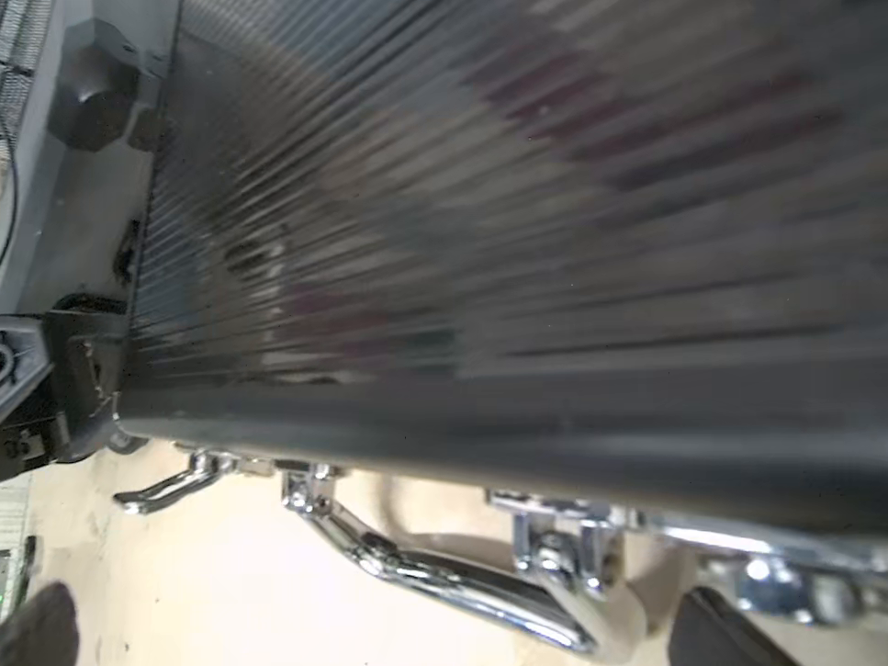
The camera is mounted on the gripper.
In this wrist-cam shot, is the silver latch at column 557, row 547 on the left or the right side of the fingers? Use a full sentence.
In the photo, the silver latch at column 557, row 547 is found to the right of the gripper.

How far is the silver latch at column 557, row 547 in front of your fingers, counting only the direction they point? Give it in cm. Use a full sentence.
For the fingertips to be even with the silver latch at column 557, row 547, the arm must advance 1.8 cm.

